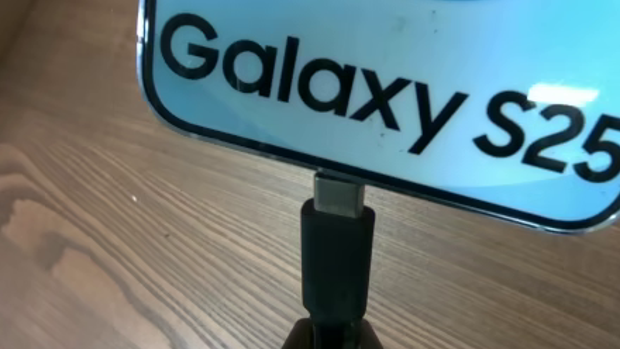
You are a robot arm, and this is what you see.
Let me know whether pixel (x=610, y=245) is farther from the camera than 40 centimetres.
No
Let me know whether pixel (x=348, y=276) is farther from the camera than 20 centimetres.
No
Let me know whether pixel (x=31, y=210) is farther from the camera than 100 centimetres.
No
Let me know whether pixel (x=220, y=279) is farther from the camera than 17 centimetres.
Yes
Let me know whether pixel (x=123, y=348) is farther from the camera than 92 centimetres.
No
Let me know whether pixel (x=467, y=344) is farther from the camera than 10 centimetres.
Yes
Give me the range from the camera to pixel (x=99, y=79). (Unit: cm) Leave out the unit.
59.2
